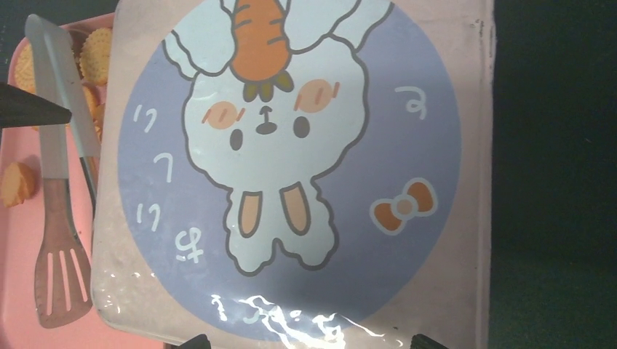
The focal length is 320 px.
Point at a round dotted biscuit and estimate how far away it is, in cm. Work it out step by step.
Pixel: (97, 45)
Opposite edges: (92, 82), (98, 29)
Apparent span = √((98 - 92)² + (82 - 29)²) = 53 px
Actual span ≈ 4.5 cm
Depth = focal length · actual span / apparent span = 320 · 4.5 / 53 = 27.2 cm
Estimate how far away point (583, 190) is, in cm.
14.2
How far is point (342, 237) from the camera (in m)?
0.124
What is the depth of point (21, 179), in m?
0.275
